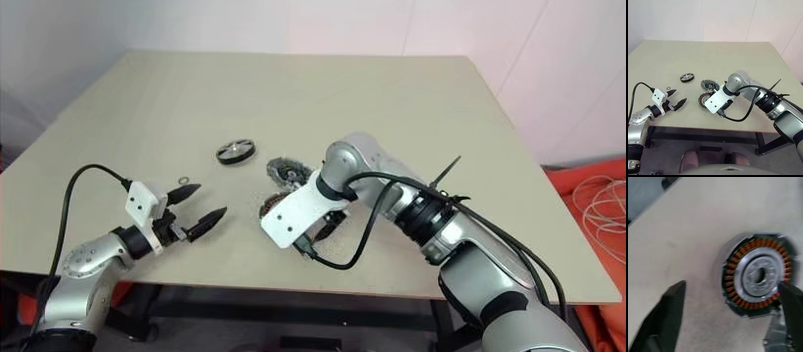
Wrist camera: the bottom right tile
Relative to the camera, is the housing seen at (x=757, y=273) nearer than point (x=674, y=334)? No.
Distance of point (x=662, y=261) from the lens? 13.4 cm.
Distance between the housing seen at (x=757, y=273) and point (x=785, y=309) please 6.4 cm.
